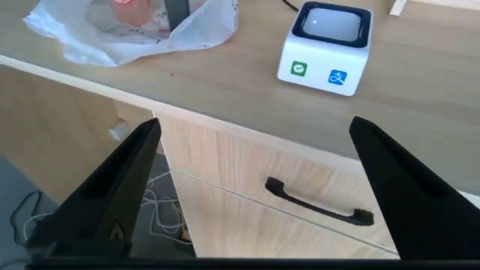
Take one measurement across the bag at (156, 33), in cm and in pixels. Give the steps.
Real span ≈ 25.7 cm
Edge pixels: (37, 33), (233, 33)
Apparent span = 233 - 37 = 196 px
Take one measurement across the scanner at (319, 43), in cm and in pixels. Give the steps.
Real span ≈ 9.1 cm
Edge pixels: (287, 36), (368, 55)
Apparent span = sqrt((368 - 287)^2 + (55 - 36)^2) = 83 px
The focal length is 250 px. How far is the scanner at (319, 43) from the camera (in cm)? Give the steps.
Distance = focal length * real span / apparent span = 250 * 9.1 / 83 = 27.4 cm
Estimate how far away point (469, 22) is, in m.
0.448
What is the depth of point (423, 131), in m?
0.275
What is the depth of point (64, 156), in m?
1.142
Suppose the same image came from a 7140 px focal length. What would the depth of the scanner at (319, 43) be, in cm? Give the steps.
Distance = focal length * real span / apparent span = 7140 * 9.1 / 83 = 782.8 cm
